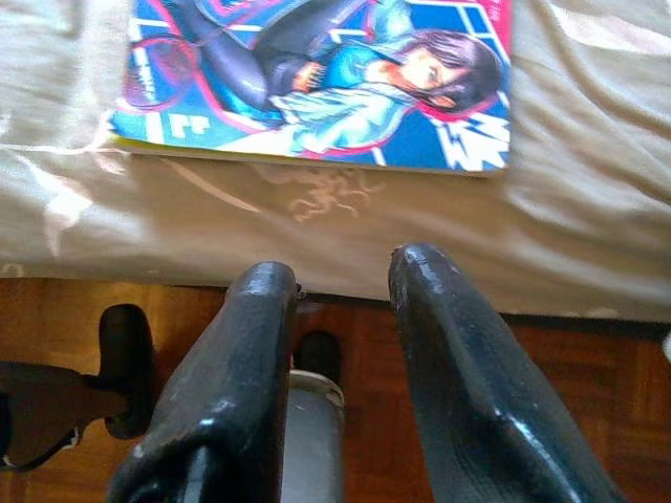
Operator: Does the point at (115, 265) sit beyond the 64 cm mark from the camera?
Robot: nope
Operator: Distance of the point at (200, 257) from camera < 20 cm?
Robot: nope
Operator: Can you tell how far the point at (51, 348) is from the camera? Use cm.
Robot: 71.4 cm
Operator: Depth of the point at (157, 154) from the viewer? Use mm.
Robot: 249 mm
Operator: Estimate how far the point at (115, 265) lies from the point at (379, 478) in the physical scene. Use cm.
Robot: 59.1 cm
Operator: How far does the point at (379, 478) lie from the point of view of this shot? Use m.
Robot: 0.685 m
